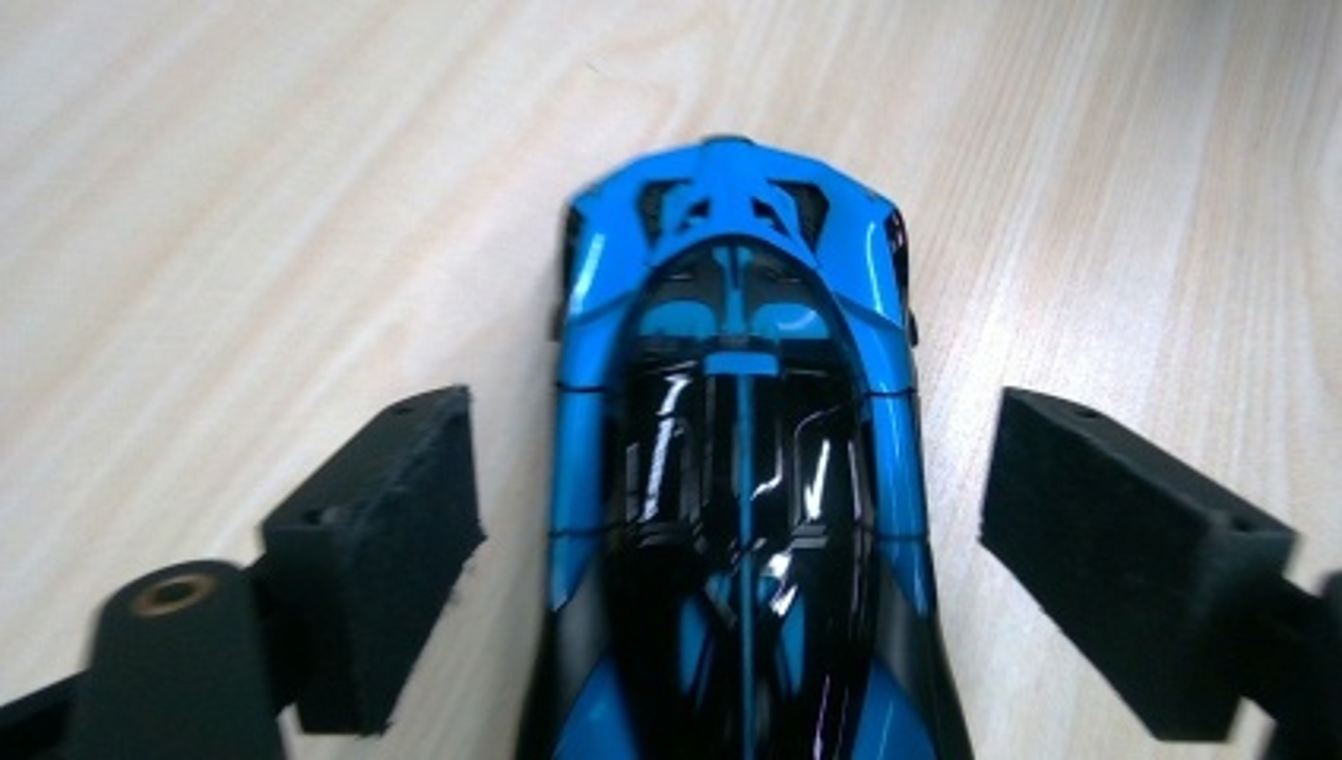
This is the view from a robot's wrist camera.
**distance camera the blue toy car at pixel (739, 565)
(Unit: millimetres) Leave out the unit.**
103

